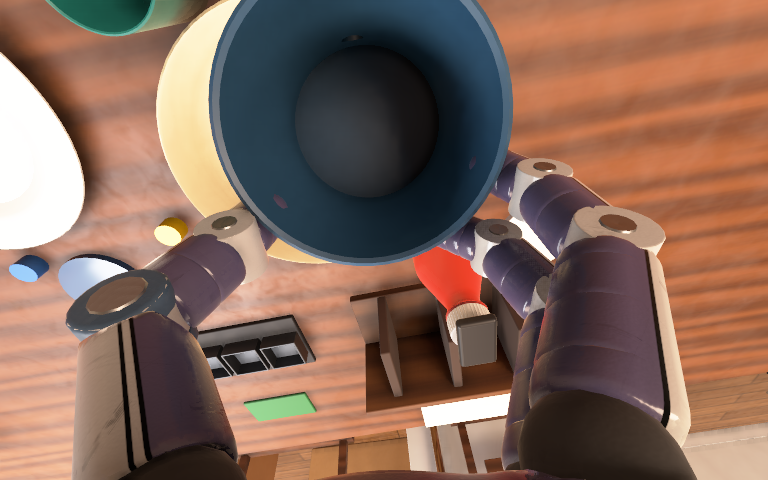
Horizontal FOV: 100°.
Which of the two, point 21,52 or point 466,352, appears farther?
point 21,52

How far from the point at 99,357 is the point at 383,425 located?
730 millimetres

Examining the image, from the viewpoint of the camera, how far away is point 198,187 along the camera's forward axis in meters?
0.307

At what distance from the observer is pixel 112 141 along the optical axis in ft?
1.054

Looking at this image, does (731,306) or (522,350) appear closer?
(522,350)

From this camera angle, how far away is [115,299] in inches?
2.88

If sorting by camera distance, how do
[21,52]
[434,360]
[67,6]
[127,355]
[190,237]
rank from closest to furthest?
[127,355]
[190,237]
[67,6]
[21,52]
[434,360]

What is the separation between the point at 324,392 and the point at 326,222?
55.6 centimetres

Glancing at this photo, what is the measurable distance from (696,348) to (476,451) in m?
0.970

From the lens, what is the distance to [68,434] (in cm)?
63.4

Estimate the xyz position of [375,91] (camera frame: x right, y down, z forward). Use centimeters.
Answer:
(-0.5, -8.0, 17.5)

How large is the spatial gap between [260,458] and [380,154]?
7.811 feet

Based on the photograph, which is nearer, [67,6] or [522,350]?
[522,350]

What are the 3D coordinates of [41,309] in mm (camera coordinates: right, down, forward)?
(-470, 95, 443)

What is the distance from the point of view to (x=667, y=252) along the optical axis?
450 mm

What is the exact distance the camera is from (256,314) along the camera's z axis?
47.3 cm

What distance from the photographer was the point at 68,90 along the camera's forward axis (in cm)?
29.3

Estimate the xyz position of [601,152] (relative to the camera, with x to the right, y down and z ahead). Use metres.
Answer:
(0.241, -0.097, 0.358)

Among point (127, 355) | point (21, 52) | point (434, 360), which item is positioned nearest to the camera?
point (127, 355)

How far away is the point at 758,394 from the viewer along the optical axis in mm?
2266

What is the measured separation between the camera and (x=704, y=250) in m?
0.452

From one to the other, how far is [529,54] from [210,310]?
33.7 centimetres

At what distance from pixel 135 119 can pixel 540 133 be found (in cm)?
40.6
